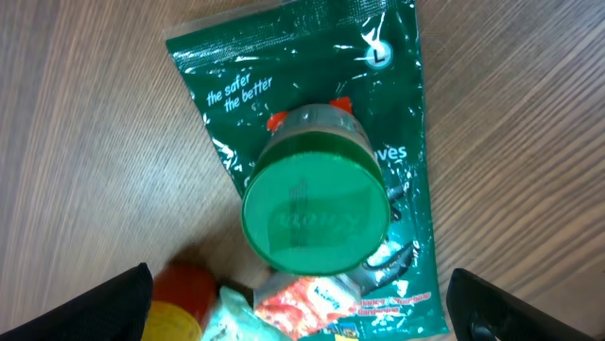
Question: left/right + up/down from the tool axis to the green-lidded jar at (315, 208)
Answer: Shift 0.7 cm right and 0.2 cm up.

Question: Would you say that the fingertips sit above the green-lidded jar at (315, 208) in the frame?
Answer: No.

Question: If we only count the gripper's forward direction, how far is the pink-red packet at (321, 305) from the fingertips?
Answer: Roughly 9.7 cm.

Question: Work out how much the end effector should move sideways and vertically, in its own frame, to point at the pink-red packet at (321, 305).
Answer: The alignment correction needed for the pink-red packet at (321, 305) in the gripper frame is 1.6 cm right and 11.9 cm down.

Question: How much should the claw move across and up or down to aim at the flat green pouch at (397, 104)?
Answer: 6.0 cm right and 2.9 cm up, then it's aligned.

